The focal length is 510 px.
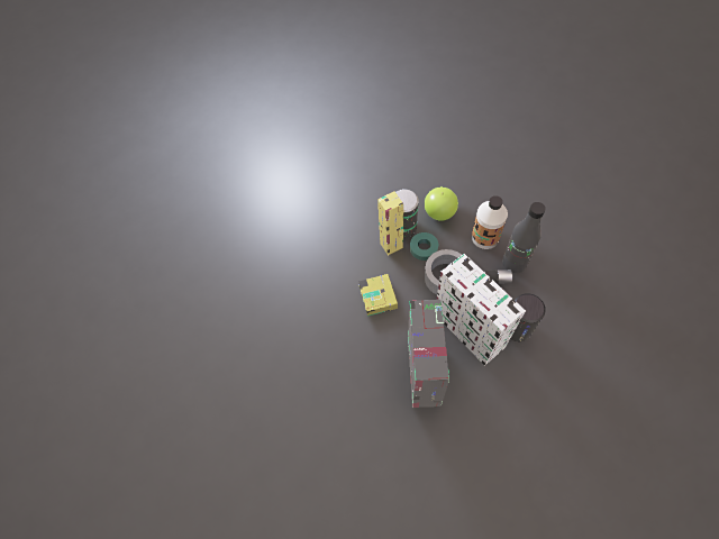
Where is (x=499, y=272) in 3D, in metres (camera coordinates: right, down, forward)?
(0.328, 0.007, 1.202)

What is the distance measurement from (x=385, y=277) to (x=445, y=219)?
0.728ft

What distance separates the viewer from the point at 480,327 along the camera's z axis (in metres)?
1.02

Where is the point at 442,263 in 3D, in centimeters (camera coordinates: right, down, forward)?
(20.2, -1.5, 125.4)

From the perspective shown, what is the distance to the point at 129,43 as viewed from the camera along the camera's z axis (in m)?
1.73

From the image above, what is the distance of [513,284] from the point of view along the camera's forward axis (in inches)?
48.03

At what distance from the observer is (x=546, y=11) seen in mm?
1664

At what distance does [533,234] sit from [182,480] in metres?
0.90

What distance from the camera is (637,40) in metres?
1.57

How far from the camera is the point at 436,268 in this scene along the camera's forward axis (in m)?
1.25

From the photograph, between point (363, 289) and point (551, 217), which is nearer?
point (363, 289)

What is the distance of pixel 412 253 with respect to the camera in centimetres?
126.5

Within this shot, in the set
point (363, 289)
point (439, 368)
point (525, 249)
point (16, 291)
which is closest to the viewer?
point (439, 368)

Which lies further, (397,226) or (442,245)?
(442,245)

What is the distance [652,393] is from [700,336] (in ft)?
0.61

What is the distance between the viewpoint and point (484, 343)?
1051 millimetres

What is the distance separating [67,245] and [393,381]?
3.055ft

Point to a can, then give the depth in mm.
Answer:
(529,317), 1050 mm

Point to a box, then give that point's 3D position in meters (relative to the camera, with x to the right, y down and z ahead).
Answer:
(391, 222), at (0.072, -0.106, 1.158)
